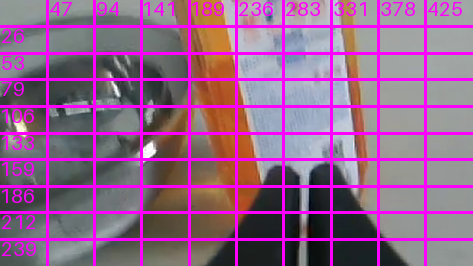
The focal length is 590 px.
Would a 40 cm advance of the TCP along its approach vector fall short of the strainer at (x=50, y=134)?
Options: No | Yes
No

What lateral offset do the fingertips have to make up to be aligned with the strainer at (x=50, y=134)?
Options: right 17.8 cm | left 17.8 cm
left 17.8 cm

